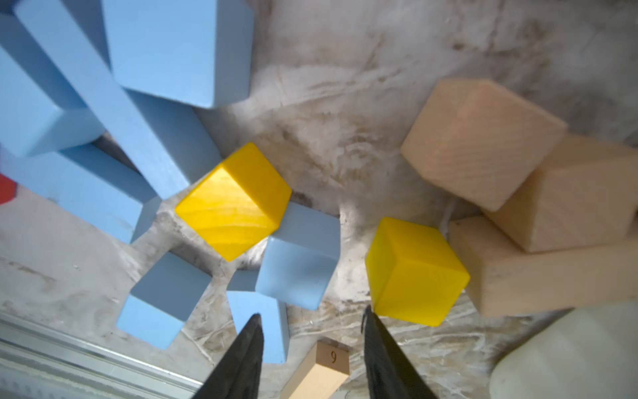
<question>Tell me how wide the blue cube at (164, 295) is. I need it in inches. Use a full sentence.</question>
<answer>Side to side, the width of the blue cube at (164, 295) is about 1.2 in.</answer>
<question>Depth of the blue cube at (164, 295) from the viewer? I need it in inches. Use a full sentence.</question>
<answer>From the viewpoint of this photo, the blue cube at (164, 295) is 4.5 in away.</answer>
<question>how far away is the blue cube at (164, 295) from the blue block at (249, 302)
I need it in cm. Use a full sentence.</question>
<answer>The actual distance between the blue block at (249, 302) and the blue cube at (164, 295) is close to 4.2 cm.</answer>
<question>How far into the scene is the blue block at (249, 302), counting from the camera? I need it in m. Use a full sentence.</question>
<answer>The distance from the camera to the blue block at (249, 302) is 0.124 m.</answer>
